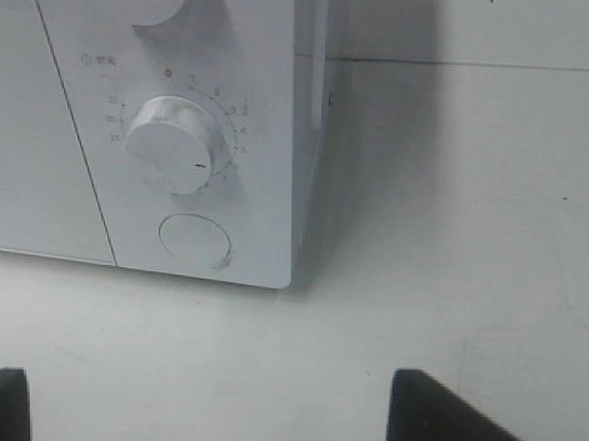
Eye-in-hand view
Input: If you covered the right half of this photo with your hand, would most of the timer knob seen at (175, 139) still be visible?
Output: yes
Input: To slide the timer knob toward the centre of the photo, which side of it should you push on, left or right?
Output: left
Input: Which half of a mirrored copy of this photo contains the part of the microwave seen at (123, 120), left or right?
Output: right
